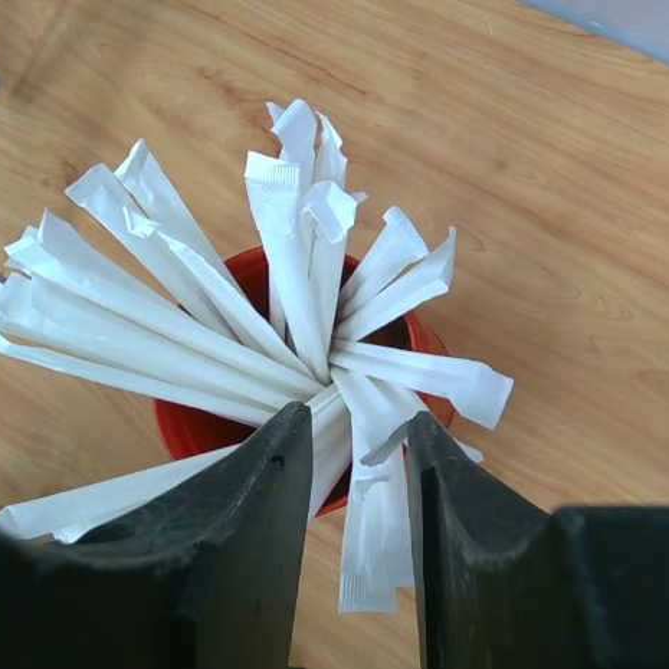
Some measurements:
| axial distance tip to the red cup | 0.050m. |
| the red cup left or right of hand | Left. |
